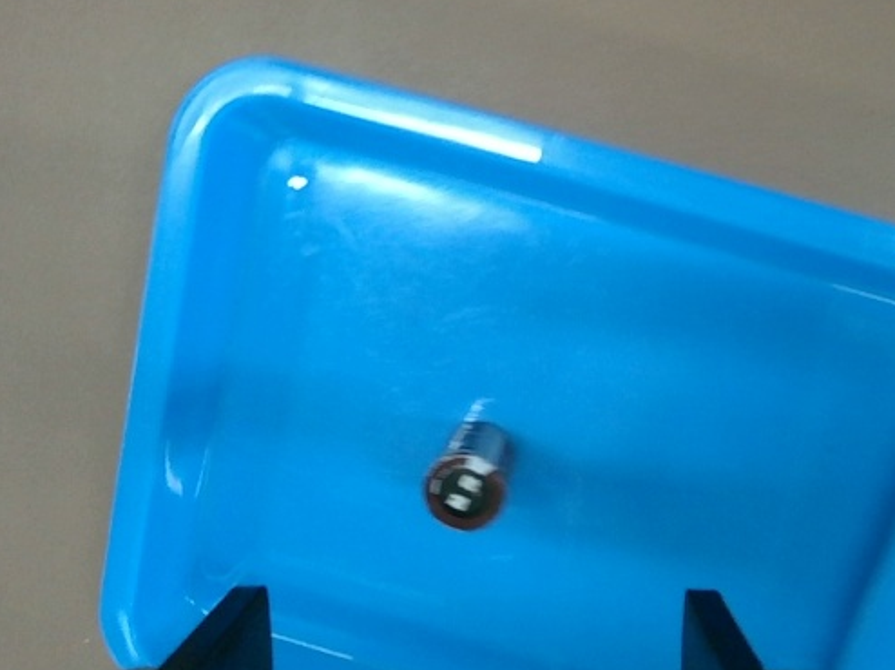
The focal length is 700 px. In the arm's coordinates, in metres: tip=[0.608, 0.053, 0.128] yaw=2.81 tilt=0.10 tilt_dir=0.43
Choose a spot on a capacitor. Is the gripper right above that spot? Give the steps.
Capacitor: pixel (468, 475)
Spot straight below the gripper: (512, 489)
Gap right in the picture ≈ -0.016 m
Gap up in the picture ≈ 0.008 m
Picture right, in the arm's axes = (cos(yaw), sin(yaw)) = (cos(2.81), sin(2.81)) = (-0.946, 0.326)
Picture up, in the arm's axes = (-sin(yaw), cos(yaw)) = (-0.326, -0.946)
Move = gap right × picture right + gap up × picture up = -0.016 × (-0.946, 0.326) + 0.008 × (-0.326, -0.946) = (0.013, -0.013) m
New position = tip + move = (0.608, 0.053) + (0.013, -0.013) = (0.621, 0.040) m
Length of the move = √(0.013² + (-0.013)²) = 0.018 m
Lined up (within 0.02 m)? 0.018 < 0.02, so yes
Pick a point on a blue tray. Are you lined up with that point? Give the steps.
Blue tray: pixel (794, 406)
Spot straight below the gripper: (512, 489)
Gap right in the picture ≈ 0.111 m
Gap up in the picture ≈ 0.025 m
Picture right, in the arm's axes = (cos(yaw), sin(yaw)) = (cos(2.81), sin(2.81)) = (-0.946, 0.326)
Picture up, in the arm's axes = (-sin(yaw), cos(yaw)) = (-0.326, -0.946)
Move = gap right × picture right + gap up × picture up = 0.111 × (-0.946, 0.326) + 0.025 × (-0.326, -0.946) = (-0.113, 0.013) m
New position = tip + move = (0.608, 0.053) + (-0.113, 0.013) = (0.495, 0.066) m
Length of the move = √((-0.113)² + 0.013²) = 0.114 m
Lined up (within 0.02 m)? 0.114 ≥ 0.02, so no
